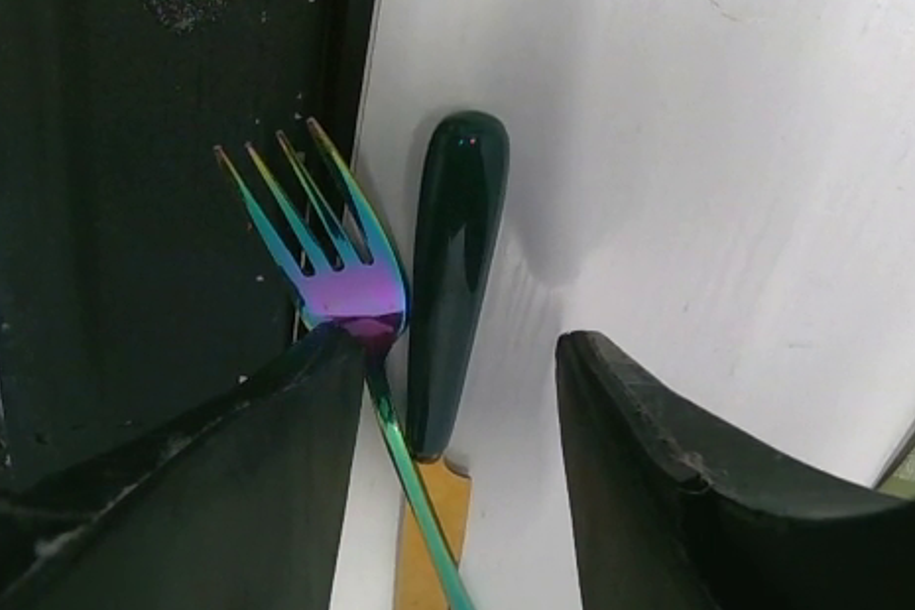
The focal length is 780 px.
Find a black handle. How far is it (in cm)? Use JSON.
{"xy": [467, 156], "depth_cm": 13.6}
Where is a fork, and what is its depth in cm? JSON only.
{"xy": [353, 288], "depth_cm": 15.5}
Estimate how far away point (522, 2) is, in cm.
13.2
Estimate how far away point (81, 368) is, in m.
0.169
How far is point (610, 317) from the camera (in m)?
0.166
